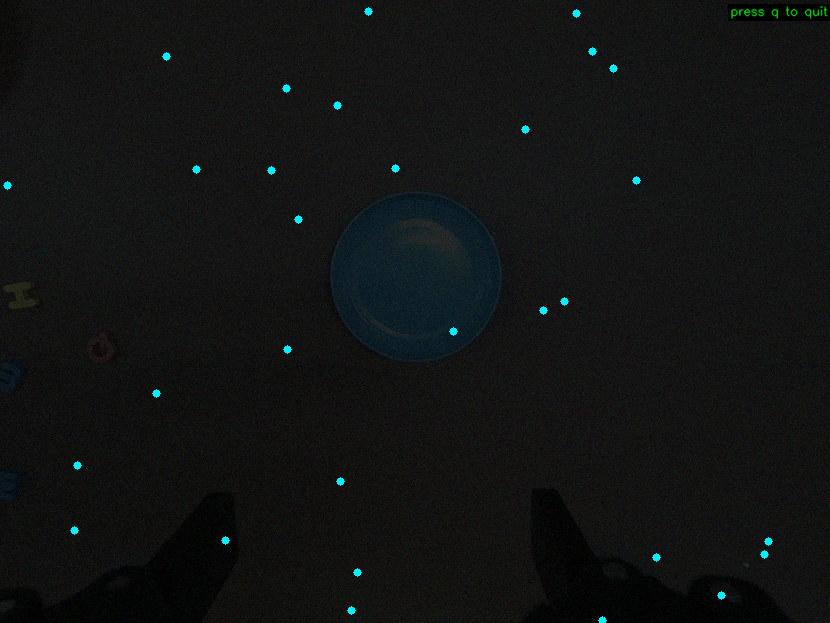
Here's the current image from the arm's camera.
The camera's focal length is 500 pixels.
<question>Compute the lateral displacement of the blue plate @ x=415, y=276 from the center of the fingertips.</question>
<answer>Taken left-right from the claw, the blue plate @ x=415, y=276 is located 0.013 meters right.</answer>
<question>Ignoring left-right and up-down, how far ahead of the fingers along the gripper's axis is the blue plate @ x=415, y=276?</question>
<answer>Moving straight along its axis, the tool tip reaches the level of the blue plate @ x=415, y=276 after 0.443 meters.</answer>
